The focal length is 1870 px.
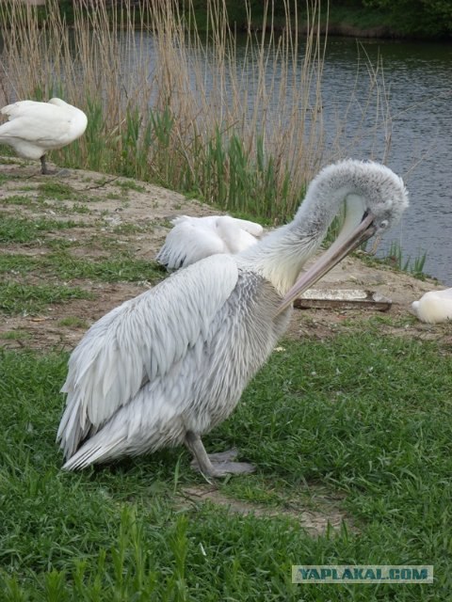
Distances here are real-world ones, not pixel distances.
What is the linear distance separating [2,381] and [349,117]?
18.2 metres

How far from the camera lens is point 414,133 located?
23.7m

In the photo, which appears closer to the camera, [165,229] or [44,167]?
[165,229]

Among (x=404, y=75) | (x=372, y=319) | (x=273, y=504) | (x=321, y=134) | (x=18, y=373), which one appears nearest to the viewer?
(x=273, y=504)

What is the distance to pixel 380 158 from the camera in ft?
67.2

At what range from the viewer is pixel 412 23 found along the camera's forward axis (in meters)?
50.3

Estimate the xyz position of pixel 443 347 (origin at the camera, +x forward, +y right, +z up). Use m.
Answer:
(9.09, 1.06, -0.23)

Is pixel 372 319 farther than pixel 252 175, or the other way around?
pixel 252 175

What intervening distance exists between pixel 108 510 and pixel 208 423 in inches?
38.4

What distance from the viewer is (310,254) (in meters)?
6.36

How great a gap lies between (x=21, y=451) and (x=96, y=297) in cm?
403

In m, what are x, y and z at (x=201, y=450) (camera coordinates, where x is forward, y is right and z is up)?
(6.16, -0.08, -0.49)

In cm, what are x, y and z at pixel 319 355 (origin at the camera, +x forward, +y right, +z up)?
(848, 42, -25)

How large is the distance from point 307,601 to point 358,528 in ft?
2.87

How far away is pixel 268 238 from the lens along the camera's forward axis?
6.45 metres

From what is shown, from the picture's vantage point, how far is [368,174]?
618cm

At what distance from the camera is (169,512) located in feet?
17.7

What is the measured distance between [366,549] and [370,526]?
327mm

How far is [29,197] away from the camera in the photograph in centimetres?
1420

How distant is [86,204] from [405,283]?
320 centimetres

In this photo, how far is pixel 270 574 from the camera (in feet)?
15.8

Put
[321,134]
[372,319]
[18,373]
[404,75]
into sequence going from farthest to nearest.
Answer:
[404,75], [321,134], [372,319], [18,373]

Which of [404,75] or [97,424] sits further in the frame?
[404,75]
